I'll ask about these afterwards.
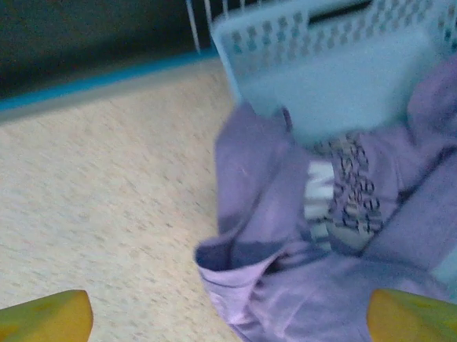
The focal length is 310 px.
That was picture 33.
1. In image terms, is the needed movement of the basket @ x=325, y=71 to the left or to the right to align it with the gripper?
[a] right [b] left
b
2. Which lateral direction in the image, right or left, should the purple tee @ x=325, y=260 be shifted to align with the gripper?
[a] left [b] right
a
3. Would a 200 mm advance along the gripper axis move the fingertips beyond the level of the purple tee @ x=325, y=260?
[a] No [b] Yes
b
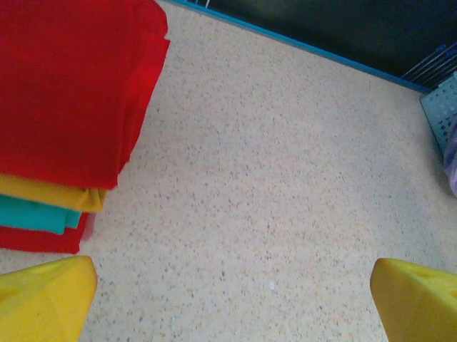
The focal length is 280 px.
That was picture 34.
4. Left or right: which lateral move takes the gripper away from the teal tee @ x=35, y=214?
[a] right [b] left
a
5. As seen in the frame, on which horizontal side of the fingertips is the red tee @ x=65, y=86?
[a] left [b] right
a
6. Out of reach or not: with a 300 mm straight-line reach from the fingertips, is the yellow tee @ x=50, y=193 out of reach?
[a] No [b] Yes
a
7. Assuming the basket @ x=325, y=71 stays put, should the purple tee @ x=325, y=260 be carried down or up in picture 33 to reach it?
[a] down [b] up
b
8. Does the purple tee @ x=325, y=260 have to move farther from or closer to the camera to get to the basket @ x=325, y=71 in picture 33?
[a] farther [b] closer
a
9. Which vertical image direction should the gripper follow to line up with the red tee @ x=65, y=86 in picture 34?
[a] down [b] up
b
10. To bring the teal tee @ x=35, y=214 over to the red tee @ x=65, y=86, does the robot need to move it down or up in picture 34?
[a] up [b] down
a
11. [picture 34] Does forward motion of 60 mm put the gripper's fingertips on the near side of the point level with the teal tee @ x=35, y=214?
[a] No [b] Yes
b
